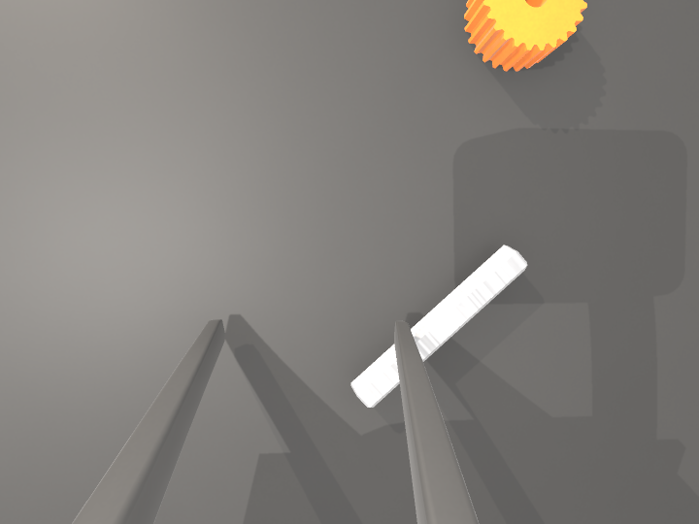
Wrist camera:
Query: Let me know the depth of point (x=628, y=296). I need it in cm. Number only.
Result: 10.8
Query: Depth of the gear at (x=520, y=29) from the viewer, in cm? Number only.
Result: 8.9
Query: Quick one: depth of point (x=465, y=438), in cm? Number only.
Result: 10.6
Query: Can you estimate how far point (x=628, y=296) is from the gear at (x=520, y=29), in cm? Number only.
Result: 7.6
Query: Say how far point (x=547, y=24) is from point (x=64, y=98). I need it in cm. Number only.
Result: 11.6
